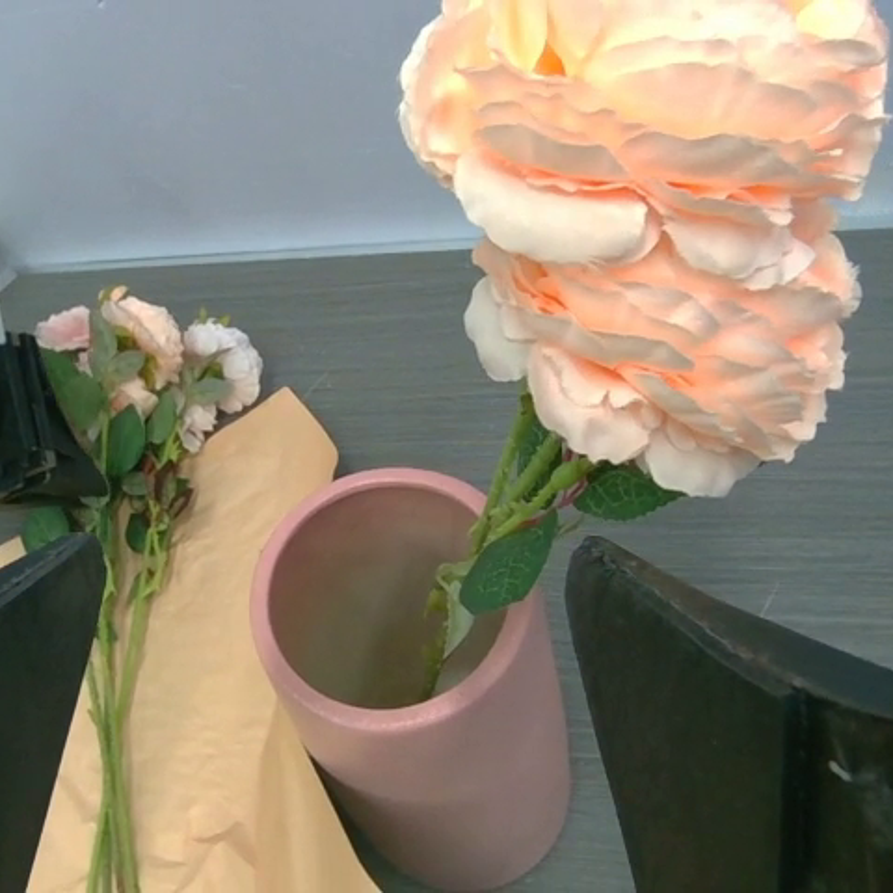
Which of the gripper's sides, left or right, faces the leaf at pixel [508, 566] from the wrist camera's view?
Right.

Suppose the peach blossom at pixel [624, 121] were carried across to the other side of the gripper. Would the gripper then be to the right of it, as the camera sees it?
Yes.

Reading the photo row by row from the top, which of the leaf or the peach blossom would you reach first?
The peach blossom.

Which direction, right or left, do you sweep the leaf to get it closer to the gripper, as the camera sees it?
Left.

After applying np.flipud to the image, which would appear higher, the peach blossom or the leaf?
The leaf.

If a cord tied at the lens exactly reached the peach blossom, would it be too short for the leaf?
Yes.

